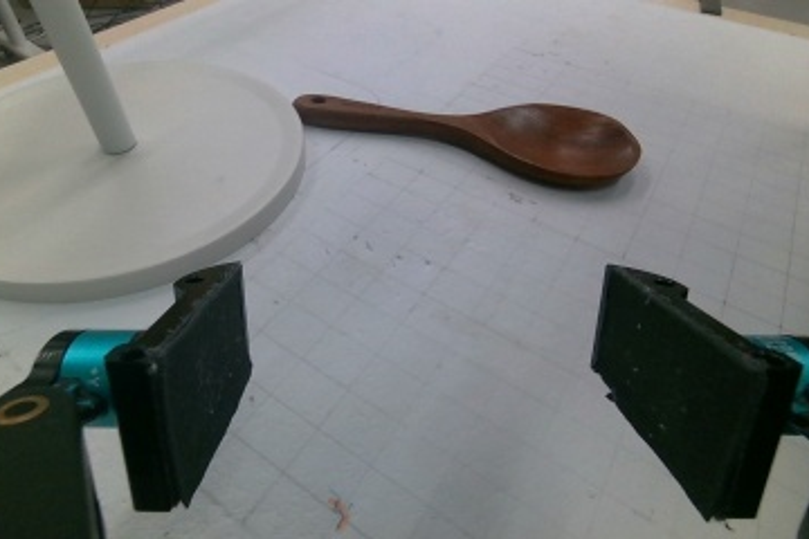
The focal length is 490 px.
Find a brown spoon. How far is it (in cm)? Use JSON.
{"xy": [560, 144], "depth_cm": 28.9}
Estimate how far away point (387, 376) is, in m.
0.20
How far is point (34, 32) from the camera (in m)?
1.77
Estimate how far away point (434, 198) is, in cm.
27.2
